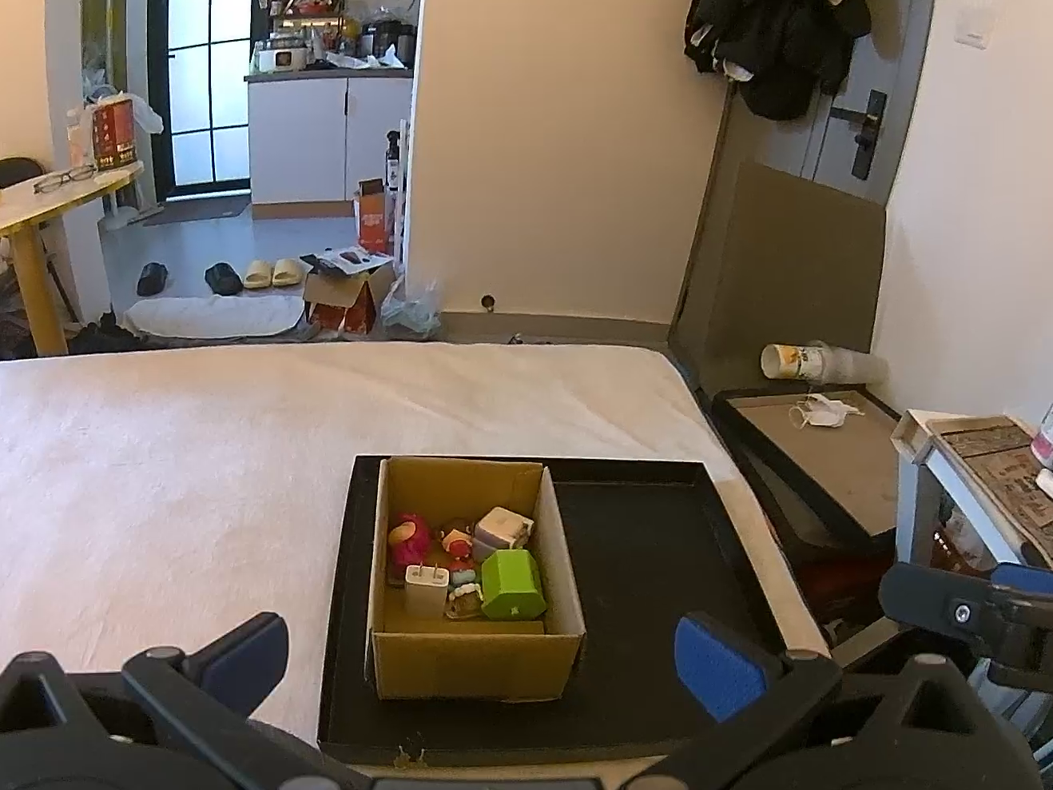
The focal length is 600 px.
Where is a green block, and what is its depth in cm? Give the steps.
Pixel: (512, 581)
Endpoints: (512, 550), (515, 620)
Size in the image = sqrt((515 - 512)**2 + (620 - 550)**2) = 70 px
Physical size ~ 6.0 cm
Depth = focal length * physical size / size in the image = 600 * 6.0 / 70 = 51.4 cm
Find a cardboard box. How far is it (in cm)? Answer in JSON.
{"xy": [414, 657], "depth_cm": 39.5}
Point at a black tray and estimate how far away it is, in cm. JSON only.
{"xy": [653, 545], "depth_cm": 61.0}
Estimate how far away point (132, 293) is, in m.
1.959
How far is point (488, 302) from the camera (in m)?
1.833
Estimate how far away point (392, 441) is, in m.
0.710
